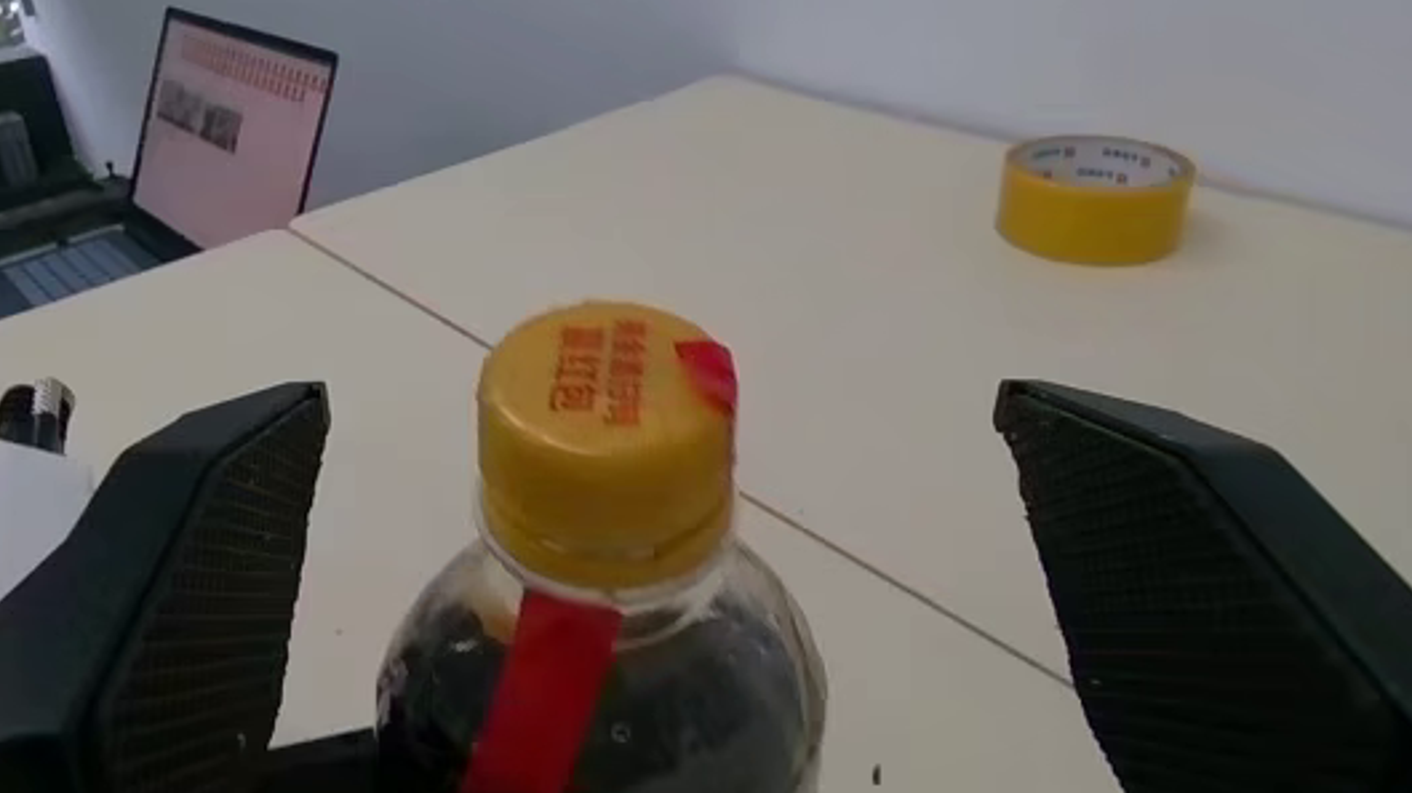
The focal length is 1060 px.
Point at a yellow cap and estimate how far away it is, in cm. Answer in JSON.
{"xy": [607, 441], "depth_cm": 10.0}
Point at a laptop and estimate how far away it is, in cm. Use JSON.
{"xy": [238, 100], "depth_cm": 92.5}
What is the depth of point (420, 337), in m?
0.510
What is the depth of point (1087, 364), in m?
0.440
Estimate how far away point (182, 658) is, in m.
0.068
